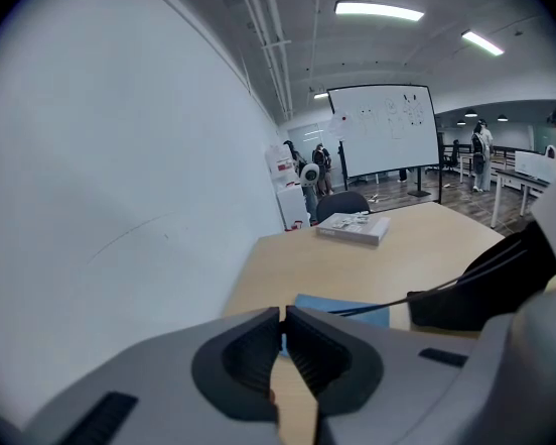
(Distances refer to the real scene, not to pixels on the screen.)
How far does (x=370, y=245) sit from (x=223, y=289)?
50.3 centimetres

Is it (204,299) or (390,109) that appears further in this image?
(390,109)

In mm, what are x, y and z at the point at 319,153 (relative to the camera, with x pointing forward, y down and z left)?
(3550, -1708, -1025)

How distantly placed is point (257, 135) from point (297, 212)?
0.93 metres

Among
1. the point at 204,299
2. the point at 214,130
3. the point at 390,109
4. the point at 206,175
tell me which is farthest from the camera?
the point at 390,109

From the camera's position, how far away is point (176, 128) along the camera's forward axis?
1.232ft

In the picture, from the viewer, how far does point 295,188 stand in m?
1.62

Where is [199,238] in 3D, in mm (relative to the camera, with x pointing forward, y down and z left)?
(395, 43, 218)

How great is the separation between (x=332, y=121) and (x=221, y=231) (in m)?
1.39

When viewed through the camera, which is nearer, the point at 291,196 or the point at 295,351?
the point at 295,351

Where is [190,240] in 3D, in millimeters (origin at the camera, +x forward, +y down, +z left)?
(360, 44, 226)

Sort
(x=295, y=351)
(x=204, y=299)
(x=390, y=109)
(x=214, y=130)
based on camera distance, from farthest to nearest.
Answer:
(x=390, y=109), (x=214, y=130), (x=204, y=299), (x=295, y=351)

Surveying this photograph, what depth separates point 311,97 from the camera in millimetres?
3479

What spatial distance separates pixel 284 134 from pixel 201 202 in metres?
4.32

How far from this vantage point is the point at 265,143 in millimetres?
1780

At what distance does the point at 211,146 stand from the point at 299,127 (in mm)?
4144

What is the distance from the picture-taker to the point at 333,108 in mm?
1182

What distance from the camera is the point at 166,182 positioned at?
12.60 inches

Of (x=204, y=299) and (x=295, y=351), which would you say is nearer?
(x=295, y=351)

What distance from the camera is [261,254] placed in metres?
0.62

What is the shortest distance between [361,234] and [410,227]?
22.9 centimetres

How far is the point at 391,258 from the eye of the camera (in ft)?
1.23

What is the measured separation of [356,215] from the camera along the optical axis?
0.64 meters
